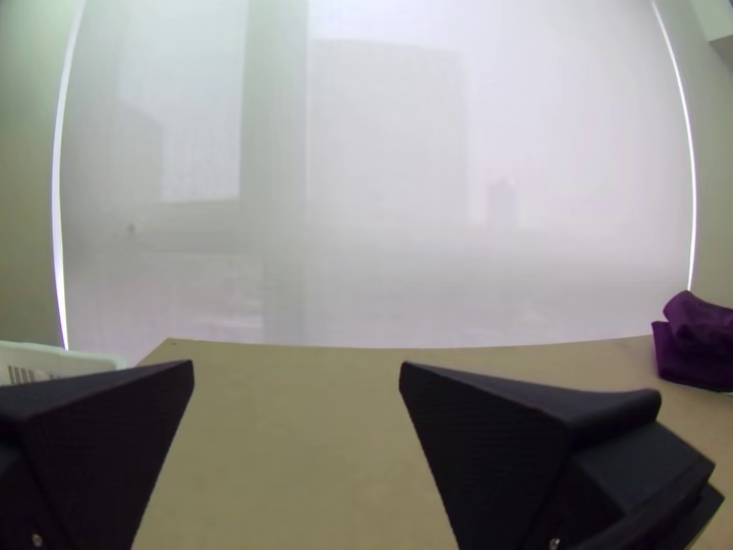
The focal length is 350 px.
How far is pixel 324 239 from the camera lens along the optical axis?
25.86 inches

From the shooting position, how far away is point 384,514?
198 mm

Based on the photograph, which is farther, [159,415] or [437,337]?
[437,337]

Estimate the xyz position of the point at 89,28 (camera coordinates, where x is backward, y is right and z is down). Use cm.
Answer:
(-48.6, -62.3, -62.3)

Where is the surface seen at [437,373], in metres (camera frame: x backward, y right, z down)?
(-0.091, 0.020, 0.026)

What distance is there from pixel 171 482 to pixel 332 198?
21.52 inches

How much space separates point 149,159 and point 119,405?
695 mm

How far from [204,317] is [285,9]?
0.670 meters

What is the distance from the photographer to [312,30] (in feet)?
1.896

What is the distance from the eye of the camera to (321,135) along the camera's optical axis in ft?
2.041

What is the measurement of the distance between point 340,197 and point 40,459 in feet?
2.104

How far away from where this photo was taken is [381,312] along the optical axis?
69.7 centimetres

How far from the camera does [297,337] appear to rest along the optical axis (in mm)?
684

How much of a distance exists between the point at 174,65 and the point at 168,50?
0.152ft

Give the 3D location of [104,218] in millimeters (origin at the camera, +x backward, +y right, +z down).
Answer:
(-585, -546, -126)

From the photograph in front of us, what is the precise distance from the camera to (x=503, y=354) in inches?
18.97

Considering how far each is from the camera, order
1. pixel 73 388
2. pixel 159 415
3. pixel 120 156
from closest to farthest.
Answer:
1. pixel 73 388
2. pixel 159 415
3. pixel 120 156

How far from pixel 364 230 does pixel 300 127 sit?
23.1cm

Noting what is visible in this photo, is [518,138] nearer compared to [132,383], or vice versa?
[132,383]

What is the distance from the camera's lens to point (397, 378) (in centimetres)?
39.9

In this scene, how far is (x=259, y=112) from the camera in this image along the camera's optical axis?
0.596 metres

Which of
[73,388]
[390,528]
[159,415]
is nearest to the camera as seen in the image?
[73,388]

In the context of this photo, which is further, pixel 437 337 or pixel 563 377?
pixel 437 337
